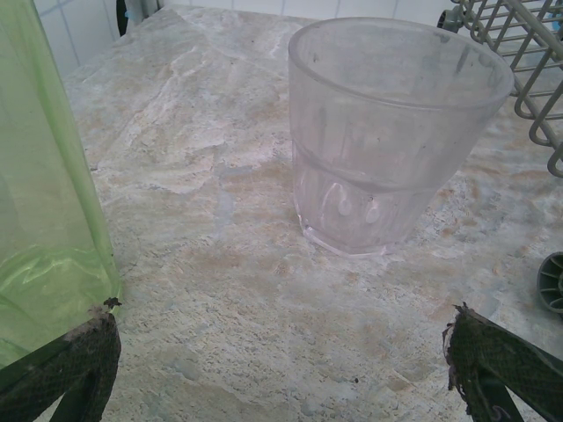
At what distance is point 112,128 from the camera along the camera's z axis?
243 mm

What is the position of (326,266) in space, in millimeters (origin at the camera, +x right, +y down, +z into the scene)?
(23, 27, 170)

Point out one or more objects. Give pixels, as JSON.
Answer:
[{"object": "clear cup", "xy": [396, 132]}, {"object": "lime cup", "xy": [40, 176]}]

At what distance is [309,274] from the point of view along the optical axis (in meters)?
0.166

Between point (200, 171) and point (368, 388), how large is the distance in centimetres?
15.0

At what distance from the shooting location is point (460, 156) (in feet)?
0.415

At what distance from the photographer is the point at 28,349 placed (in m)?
0.134

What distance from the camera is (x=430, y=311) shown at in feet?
0.510

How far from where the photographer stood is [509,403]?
81 mm

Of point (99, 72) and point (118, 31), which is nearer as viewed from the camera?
point (99, 72)

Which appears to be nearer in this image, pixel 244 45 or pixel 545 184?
pixel 545 184

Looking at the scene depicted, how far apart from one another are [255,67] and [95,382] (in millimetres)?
302

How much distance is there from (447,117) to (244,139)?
0.516 ft

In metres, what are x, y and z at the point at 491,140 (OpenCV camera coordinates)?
(0.159, -0.055, 0.258)

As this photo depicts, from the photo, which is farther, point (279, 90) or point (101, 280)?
point (279, 90)

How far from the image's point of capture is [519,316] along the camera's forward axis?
0.156 meters

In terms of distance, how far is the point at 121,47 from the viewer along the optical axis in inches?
13.48

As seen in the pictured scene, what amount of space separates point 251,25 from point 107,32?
18.2cm
